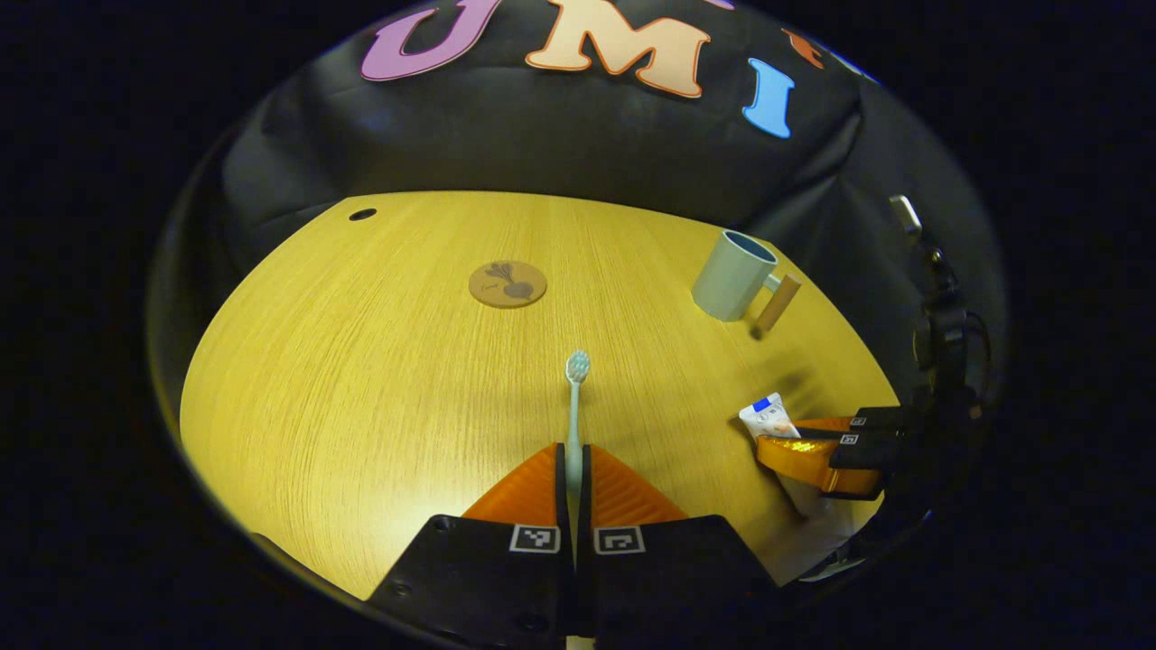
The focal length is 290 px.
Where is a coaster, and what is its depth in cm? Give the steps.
Position in the image: (508, 284)
Opposite edges: (468, 284), (547, 284)
Size in pixels = 547 − 468 = 79 px
True size ≈ 8.0 cm
Distance from the camera = focal length × true size ÷ size in pixels = 290 × 8.0 ÷ 79 = 29.4 cm
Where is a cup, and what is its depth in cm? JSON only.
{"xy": [731, 287], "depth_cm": 27.2}
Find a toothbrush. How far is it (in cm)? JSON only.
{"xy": [575, 396], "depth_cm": 17.0}
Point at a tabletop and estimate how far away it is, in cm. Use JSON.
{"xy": [362, 379], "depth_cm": 16.7}
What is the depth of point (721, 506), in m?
0.143
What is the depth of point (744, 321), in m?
0.309
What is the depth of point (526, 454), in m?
0.158
